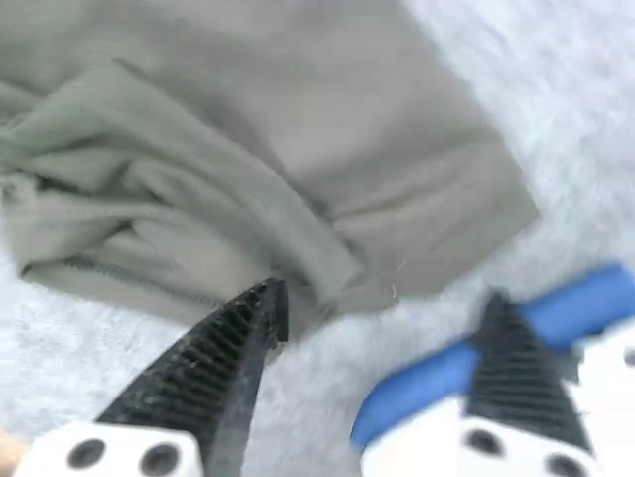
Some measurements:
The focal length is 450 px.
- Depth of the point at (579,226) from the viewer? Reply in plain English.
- About 19.3 centimeters from the camera.
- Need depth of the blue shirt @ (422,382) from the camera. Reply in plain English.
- I'd say 20.1 centimeters.
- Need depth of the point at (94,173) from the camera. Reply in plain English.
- 16.8 centimeters, roughly.
